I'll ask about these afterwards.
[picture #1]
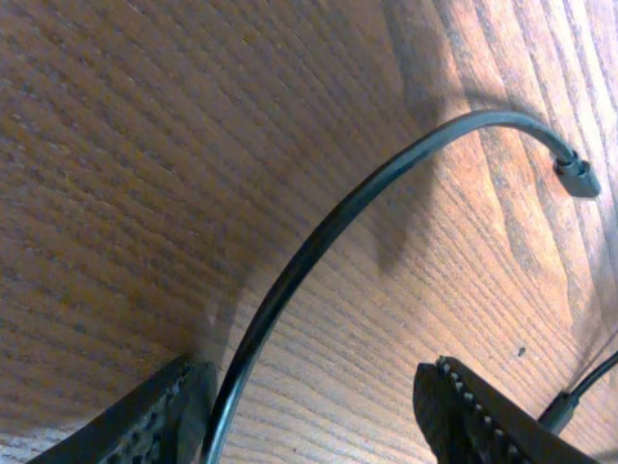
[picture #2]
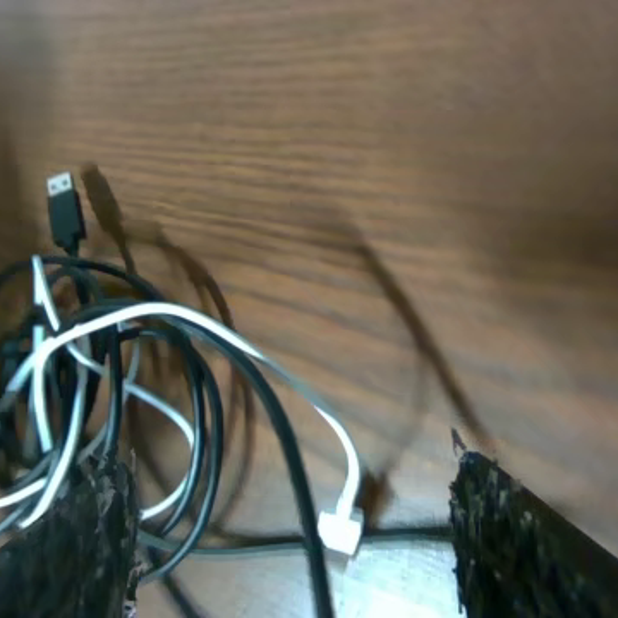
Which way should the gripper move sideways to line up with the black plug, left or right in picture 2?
left
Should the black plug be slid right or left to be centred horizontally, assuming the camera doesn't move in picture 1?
left
